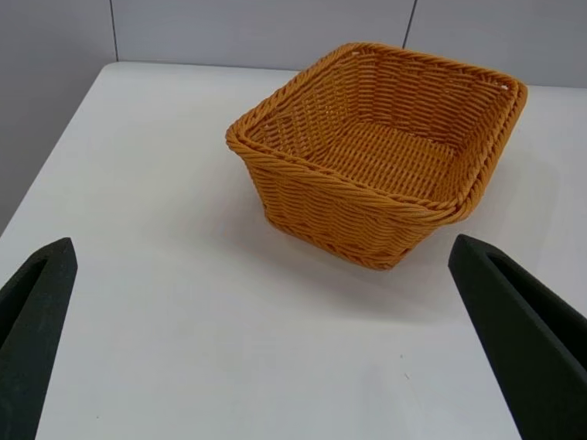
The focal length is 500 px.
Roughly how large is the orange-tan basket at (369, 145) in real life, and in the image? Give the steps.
Physical size ~ 19.7 cm
Opposite edges: (269, 96), (483, 192)
Size in pixels = sqrt((483 - 269)**2 + (192 - 96)**2) = 235 px
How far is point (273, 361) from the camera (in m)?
0.348
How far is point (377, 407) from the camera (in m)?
0.326
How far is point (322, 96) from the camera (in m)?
0.503
